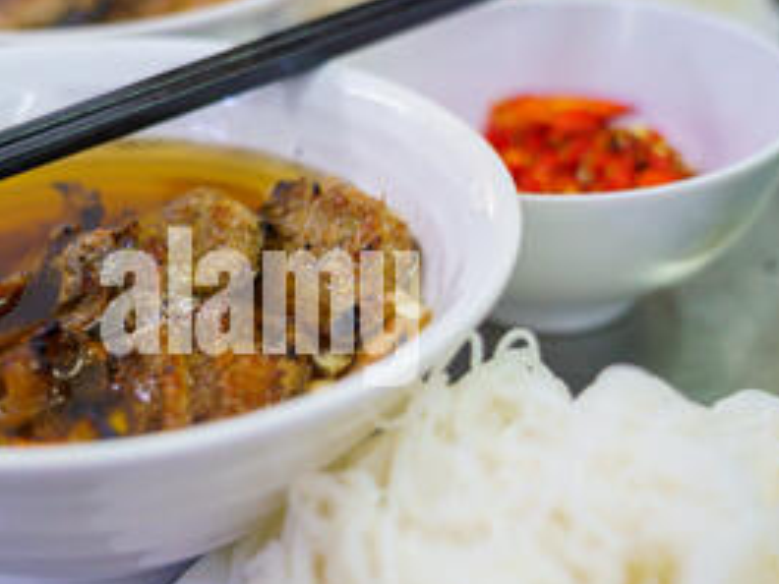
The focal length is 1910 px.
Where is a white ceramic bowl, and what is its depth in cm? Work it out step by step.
Pixel: (665, 87)
Edges: (382, 45), (771, 193)
Span in the image = √((771 - 382)² + (193 - 45)²) = 416 px
Real span ≈ 8.6 cm
Distance = focal length × real span / span in the image = 1910 × 8.6 / 416 = 39.5 cm
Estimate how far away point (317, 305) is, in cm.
31.5
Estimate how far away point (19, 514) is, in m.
0.265
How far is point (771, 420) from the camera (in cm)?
29.9
